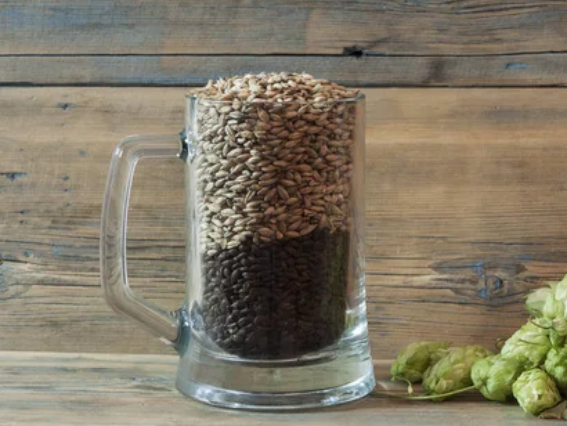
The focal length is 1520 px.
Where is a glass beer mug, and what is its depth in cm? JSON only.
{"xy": [259, 251], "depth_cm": 73.4}
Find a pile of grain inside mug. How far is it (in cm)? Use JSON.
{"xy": [273, 212], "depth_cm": 73.1}
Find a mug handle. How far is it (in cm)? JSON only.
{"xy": [118, 233], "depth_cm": 76.7}
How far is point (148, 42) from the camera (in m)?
0.87
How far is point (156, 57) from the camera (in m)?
0.87
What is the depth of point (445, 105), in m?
0.86
